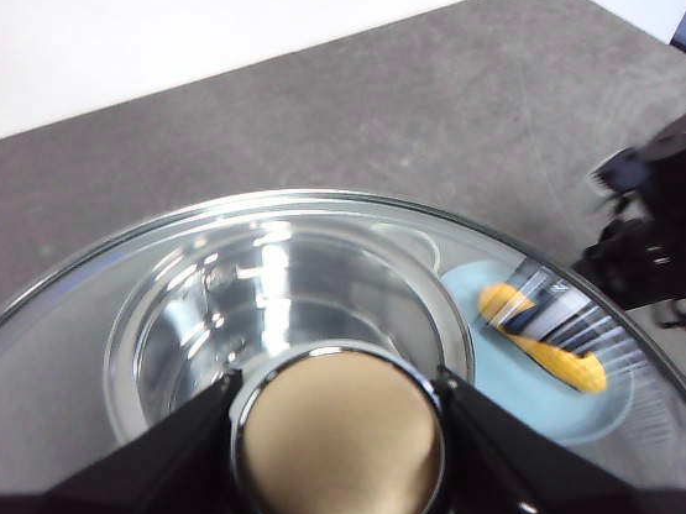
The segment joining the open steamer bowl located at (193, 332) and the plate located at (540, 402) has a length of 0.385 meters.
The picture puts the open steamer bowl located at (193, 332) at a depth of 0.200 meters.
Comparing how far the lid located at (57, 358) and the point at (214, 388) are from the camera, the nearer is the point at (214, 388).
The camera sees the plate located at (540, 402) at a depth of 0.493 meters.
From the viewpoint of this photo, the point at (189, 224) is 0.207 meters away.
